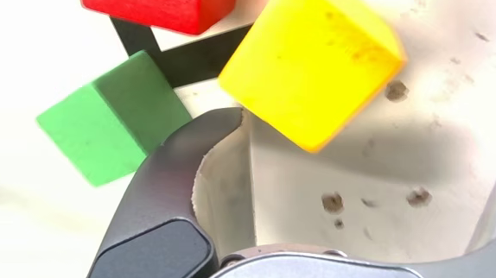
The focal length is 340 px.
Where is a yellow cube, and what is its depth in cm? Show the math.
Pixel: (318, 53)
Edges: (258, 18), (366, 103)
Apparent span = √((366 - 258)² + (103 - 18)²) = 137 px
Actual span ≈ 3.9 cm
Depth = focal length · actual span / apparent span = 340 · 3.9 / 137 = 9.7 cm
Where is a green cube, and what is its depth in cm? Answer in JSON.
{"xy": [116, 118], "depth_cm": 12.9}
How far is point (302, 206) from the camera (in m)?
0.18
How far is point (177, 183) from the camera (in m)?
0.08
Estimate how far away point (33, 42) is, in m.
0.17
